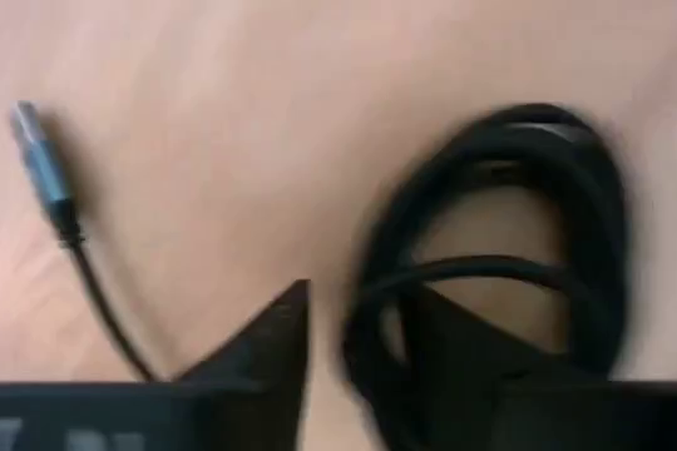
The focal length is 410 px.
tool tip to the metal plug at <31, 129>: 105mm
